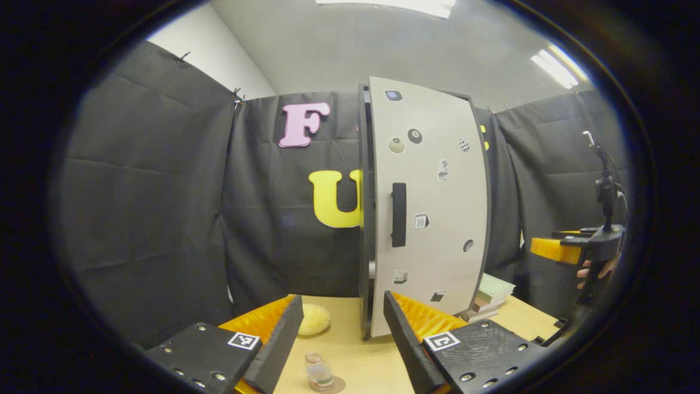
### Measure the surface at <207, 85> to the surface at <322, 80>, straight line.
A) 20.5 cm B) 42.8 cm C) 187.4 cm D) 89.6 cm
C)

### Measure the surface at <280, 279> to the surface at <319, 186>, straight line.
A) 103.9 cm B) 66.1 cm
B)

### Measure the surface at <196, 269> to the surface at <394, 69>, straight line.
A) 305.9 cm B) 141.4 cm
A)

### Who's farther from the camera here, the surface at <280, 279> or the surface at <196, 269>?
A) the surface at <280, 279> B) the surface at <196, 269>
A)

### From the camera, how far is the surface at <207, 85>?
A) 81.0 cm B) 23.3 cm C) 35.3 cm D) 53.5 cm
A)

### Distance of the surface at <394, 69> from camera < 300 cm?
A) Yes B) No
A)

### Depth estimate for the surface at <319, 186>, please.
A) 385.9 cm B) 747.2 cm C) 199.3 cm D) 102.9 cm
D)

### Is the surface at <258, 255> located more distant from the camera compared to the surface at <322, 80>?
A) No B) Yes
A)

